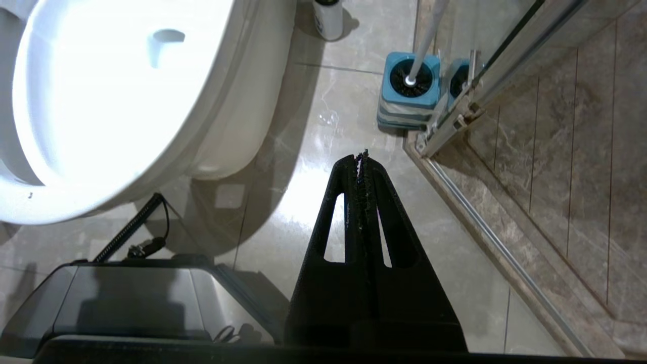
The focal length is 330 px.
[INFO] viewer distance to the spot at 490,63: 34.3 cm
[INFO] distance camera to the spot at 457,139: 65.9 cm
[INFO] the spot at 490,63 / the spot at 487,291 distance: 46.3 cm
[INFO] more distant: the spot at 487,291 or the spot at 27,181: the spot at 487,291
